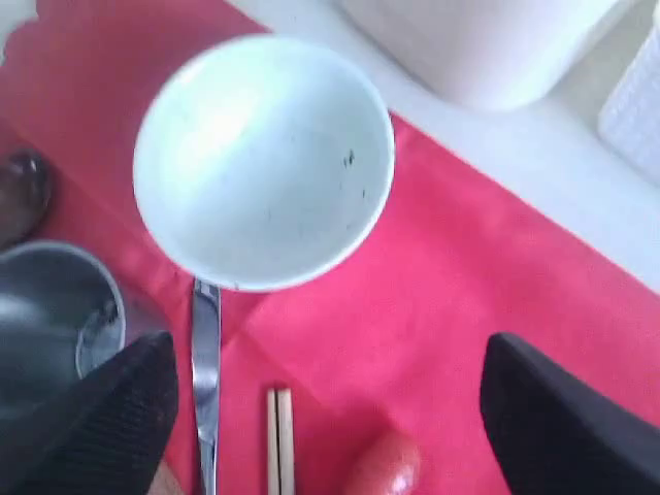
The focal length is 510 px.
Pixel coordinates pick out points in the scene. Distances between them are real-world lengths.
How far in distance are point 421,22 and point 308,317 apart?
0.535 feet

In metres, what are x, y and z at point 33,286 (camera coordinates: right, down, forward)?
(-0.138, 0.028, 0.241)

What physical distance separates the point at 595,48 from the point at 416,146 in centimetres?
12.7

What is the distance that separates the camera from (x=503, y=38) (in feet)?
0.753

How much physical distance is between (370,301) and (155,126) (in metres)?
0.145

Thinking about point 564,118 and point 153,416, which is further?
point 564,118

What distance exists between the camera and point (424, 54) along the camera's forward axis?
0.279m

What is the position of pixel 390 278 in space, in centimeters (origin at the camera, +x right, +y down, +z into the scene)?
(3.4, 2.8, 27.6)

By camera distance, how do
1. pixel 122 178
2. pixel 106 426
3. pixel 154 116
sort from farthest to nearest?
1. pixel 122 178
2. pixel 154 116
3. pixel 106 426

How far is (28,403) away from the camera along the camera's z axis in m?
0.237

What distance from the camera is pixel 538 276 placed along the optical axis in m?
0.264

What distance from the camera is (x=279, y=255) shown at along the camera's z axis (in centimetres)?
27.8

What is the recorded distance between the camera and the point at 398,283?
10.83 inches

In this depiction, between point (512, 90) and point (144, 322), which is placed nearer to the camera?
point (144, 322)

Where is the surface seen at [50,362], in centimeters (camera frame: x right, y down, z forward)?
(-14.3, 6.9, 26.4)

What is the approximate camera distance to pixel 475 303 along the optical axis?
0.266 metres

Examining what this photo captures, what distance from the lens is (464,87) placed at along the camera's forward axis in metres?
0.280

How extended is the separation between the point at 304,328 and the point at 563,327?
13.2 cm

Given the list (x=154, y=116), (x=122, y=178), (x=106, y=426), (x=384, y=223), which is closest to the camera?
(x=106, y=426)

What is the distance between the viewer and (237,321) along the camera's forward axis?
0.281 meters

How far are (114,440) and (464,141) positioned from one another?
0.262m

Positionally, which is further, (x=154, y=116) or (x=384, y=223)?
(x=384, y=223)

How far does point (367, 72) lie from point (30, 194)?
21.6 centimetres
